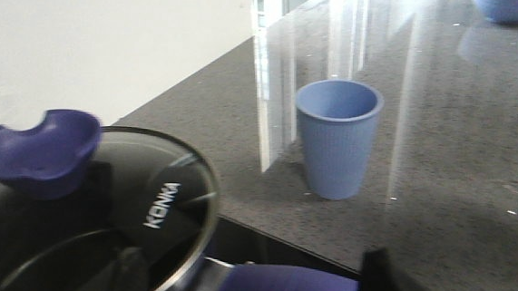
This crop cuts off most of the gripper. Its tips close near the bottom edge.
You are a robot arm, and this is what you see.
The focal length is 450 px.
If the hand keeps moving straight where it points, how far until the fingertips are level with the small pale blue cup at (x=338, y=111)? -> 36.2 cm.
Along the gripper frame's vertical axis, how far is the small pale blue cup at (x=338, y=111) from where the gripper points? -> Down by 5.1 cm.
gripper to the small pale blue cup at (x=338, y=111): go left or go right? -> Right.
